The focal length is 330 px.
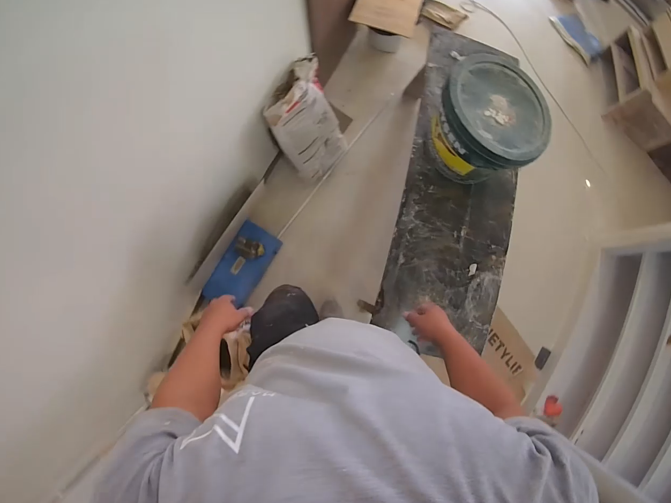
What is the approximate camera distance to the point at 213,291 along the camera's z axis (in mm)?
1293

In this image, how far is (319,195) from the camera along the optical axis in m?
1.446

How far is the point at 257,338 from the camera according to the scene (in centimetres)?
67.5

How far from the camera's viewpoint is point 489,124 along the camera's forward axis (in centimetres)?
68.1

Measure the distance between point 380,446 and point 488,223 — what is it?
92.8 cm

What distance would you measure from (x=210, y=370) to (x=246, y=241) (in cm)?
85.3

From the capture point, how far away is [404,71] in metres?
1.374

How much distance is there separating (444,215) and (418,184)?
12.8 cm

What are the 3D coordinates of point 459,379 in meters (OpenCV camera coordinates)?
(0.240, 0.241, 0.559)

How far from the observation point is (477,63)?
2.220 feet

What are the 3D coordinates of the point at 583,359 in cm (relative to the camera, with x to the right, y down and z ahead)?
(130.0, 54.7, 127.2)

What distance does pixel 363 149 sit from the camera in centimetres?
143.3

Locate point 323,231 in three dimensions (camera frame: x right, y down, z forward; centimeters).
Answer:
(-5.5, -8.8, 146.8)

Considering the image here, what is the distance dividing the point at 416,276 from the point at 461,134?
0.439m

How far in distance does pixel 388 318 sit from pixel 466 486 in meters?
0.789

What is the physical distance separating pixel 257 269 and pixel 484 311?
2.824 feet

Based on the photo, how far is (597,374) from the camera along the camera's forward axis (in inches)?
47.60

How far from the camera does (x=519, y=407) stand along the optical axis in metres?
1.320
